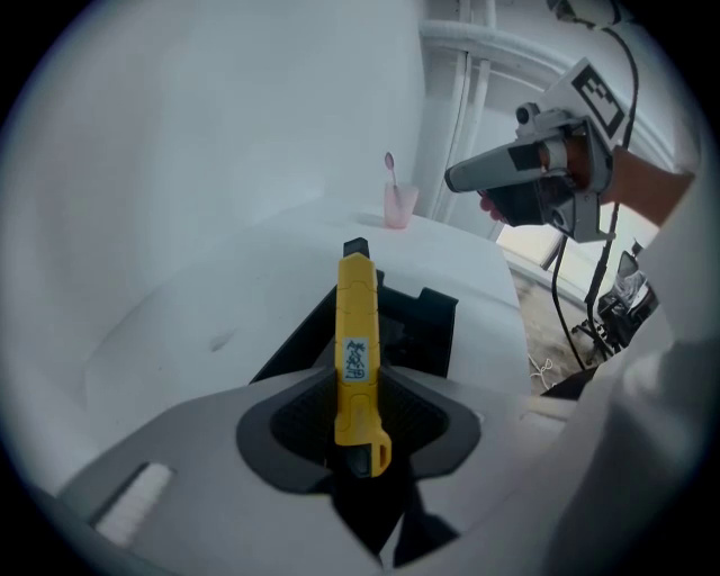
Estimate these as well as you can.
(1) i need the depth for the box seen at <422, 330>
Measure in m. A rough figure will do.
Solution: about 0.20 m
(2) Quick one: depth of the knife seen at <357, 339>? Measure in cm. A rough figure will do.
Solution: about 11 cm
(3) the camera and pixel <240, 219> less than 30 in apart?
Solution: yep
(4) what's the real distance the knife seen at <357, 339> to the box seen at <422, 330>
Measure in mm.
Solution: about 127 mm
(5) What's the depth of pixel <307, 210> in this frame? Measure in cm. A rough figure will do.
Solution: about 46 cm
